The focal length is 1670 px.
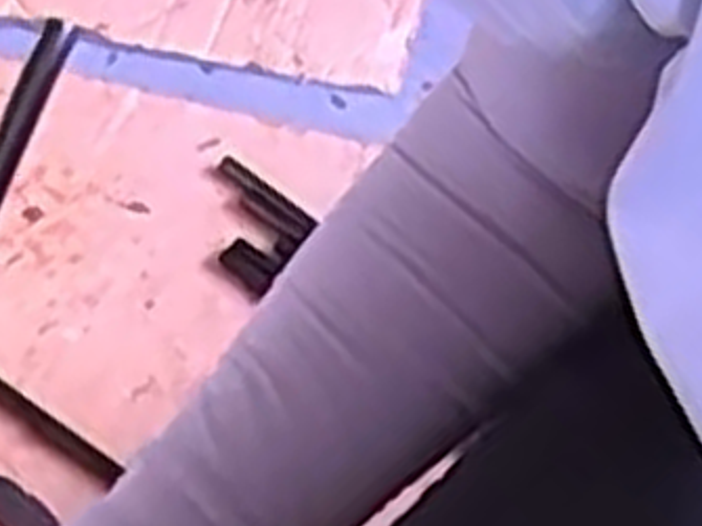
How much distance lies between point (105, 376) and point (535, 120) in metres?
0.47

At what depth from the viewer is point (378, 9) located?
44.65 inches

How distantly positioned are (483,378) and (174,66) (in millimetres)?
630

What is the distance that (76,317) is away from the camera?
93.7 cm

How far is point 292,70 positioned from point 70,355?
27.5cm

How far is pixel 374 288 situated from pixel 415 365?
0.03 metres

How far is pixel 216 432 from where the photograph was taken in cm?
47.9

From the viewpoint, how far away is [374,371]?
0.48m

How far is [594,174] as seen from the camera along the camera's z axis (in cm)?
49.1

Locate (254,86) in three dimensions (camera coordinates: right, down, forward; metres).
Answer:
(-0.062, -0.114, 1.073)

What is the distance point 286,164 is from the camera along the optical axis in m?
1.03

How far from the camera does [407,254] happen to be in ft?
1.61

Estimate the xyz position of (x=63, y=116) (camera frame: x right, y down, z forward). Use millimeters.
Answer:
(-180, -92, 1038)

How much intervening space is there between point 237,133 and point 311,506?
58.2cm

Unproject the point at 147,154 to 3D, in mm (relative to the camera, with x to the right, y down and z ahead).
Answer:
(-125, -67, 1019)

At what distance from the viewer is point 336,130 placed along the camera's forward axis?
1.06 m

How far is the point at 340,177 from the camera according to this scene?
1031 mm

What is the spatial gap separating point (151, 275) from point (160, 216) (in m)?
0.05
